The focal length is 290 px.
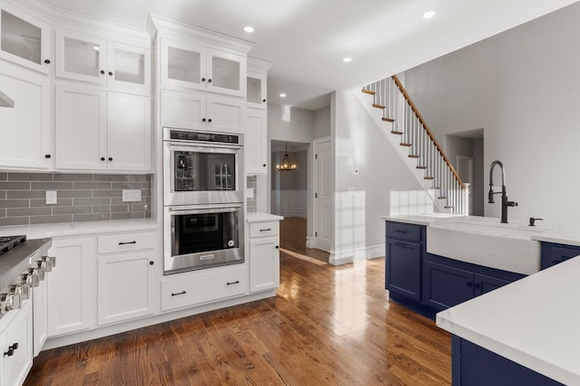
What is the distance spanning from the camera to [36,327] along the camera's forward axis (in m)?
2.00

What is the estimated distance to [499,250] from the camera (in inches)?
84.0

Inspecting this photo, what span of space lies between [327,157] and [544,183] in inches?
152

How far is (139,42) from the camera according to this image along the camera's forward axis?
2801 millimetres

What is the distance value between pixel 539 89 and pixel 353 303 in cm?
534

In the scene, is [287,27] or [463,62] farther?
[463,62]

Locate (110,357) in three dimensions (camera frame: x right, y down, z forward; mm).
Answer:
(-1322, 1208, 2168)

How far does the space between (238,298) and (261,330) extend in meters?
0.63

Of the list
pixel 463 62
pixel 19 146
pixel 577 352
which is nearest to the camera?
pixel 577 352

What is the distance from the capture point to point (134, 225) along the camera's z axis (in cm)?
261

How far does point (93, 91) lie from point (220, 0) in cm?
134

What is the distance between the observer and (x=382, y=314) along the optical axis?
286 centimetres

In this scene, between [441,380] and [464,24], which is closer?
[441,380]

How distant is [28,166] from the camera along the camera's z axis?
90.6 inches

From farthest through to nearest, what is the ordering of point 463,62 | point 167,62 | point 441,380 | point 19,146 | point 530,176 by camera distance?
1. point 463,62
2. point 530,176
3. point 167,62
4. point 19,146
5. point 441,380

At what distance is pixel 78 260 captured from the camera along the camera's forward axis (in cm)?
230

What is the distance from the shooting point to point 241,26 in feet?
9.13

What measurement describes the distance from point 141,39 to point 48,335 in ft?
8.60

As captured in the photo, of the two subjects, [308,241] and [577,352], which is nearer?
[577,352]

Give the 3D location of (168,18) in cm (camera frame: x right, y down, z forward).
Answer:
(-108, -156, 264)

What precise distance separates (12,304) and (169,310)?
5.28 ft

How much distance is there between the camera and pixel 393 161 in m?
5.35

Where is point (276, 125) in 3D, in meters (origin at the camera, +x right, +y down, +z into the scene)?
(-0.24, -1.22, 5.35)
